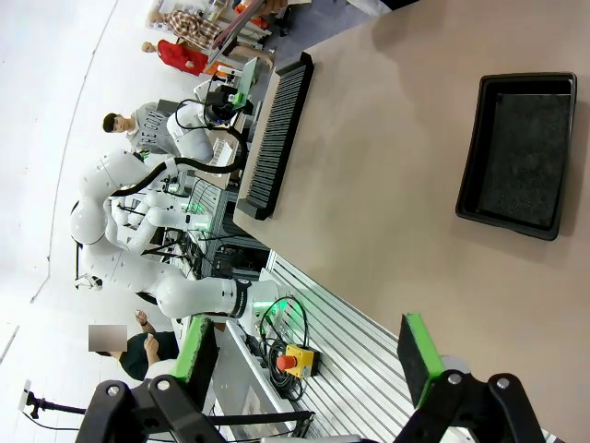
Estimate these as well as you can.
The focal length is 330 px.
Query: Is the spot at pixel [118, 66] out past 21 ft from the camera?
Result: no
Query: From this vantage point, how far off is the spot at pixel [92, 371]?
Result: around 9.9 ft
Query: depth check: the spot at pixel [434, 206] beyond the spot at pixel [42, 202]?
Result: no
Query: depth of the spot at pixel [34, 193]
Result: around 12.7 ft
Query: From this vantage point, how far off is the spot at pixel [426, 306]?
Result: around 1.4 ft
